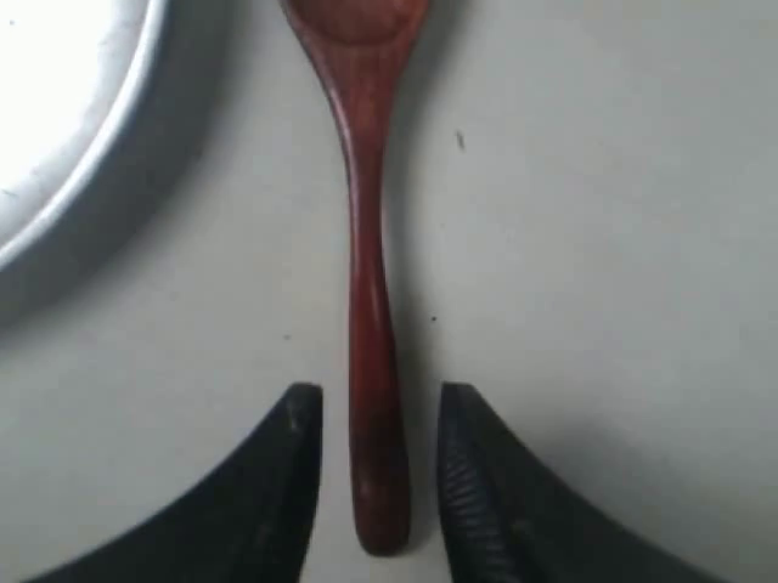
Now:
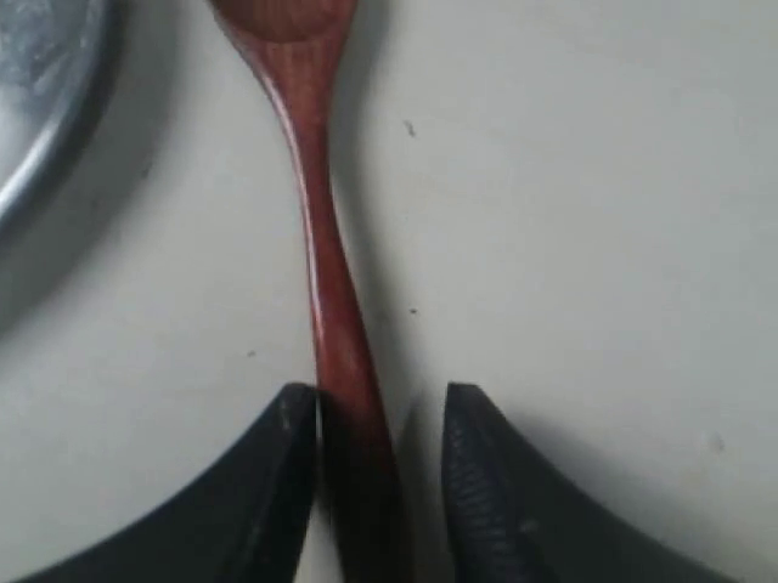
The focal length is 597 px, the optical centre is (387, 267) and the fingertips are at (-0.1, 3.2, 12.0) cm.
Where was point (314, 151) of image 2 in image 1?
[369, 168]
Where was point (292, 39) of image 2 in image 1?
[359, 42]
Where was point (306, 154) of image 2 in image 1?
[361, 169]
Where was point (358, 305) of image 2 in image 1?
[390, 315]
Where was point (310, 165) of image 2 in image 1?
[364, 181]
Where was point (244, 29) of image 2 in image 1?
[313, 24]
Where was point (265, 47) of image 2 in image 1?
[332, 48]
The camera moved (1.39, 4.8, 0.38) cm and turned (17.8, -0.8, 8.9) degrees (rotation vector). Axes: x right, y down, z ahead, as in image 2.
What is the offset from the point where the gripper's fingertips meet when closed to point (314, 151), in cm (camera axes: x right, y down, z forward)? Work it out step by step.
Match in image 1: (369, 168)
Lens distortion: small
Corrected for the turn = (369, 168) rotated by (-17.8, 0.8, -8.9) degrees = (377, 358)
Shift in y = 358 - 151 = 207 px
Pixels from centre = 358 - 267 = 91 px
Depth = (focal length * move down - pixels from centre * move ahead) / shift = (597 * 4.8 - 91 * 0.38) / 207 = (2865.6 - 34.58) / 207 = 2831.02 / 207 = 13.7 cm
Right of the camera = (x - centre x) * depth / focal length = (314 - 387) * 13.7 / 597 = -1.7 cm
Down from the camera = (y - centre y) * depth / focal length = (151 - 267) * 13.7 / 597 = -2.7 cm
From the fingertips = (right, down, depth) - fingertips = (-1.7, -2.7, 13.7) - (-0.1, 3.2, 12.0) = (-1.6, -5.9, 1.7) cm
Is that point where the fingertips would close? no
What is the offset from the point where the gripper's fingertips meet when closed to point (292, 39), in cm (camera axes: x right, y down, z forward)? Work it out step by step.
Match in image 1: (359, 42)
Lens distortion: small
Corrected for the turn = (359, 42) rotated by (-17.8, 0.8, -8.9) degrees = (350, 243)
Shift in y = 243 - 39 = 204 px
Pixels from centre = 243 - 267 = -24 px
Depth = (focal length * move down - pixels from centre * move ahead) / shift = (597 * 4.8 - (-24) * 0.38) / 204 = (2865.6 - (-9.12)) / 204 = 2874.72 / 204 = 14.1 cm
Right of the camera = (x - centre x) * depth / focal length = (292 - 387) * 14.1 / 597 = -2.2 cm
Down from the camera = (y - centre y) * depth / focal length = (39 - 267) * 14.1 / 597 = -5.4 cm
From the fingertips = (right, down, depth) - fingertips = (-2.2, -5.4, 14.1) - (-0.1, 3.2, 12.0) = (-2.1, -8.6, 2.1) cm
Is that point where the fingertips would close? no
